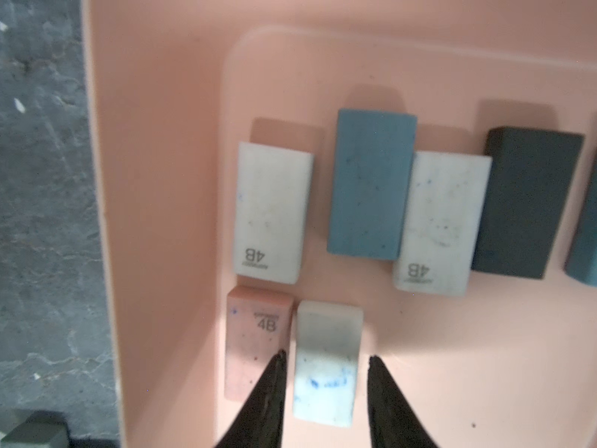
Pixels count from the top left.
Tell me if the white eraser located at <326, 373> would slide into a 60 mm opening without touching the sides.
Yes.
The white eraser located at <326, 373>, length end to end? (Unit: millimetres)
About 47 mm, I think.
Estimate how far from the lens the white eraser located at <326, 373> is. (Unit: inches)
Around 4 in.
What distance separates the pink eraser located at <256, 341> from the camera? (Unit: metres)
I'd estimate 0.10 m.
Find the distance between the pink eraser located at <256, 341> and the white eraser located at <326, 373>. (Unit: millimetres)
It comes to 29 mm.
